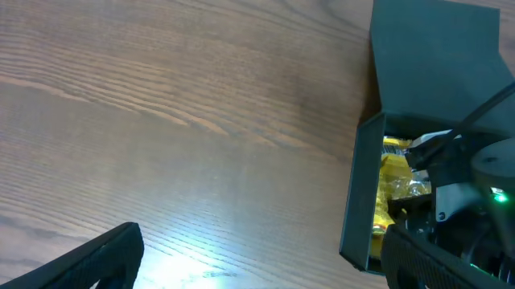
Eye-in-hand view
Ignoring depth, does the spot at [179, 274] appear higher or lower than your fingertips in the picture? Lower.
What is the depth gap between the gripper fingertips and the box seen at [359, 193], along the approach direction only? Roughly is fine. 8 inches.
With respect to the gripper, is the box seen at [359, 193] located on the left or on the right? Right.
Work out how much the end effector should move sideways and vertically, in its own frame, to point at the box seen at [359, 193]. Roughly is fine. Right by 5 inches; down by 5 inches.
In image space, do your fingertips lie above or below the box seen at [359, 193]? Below.
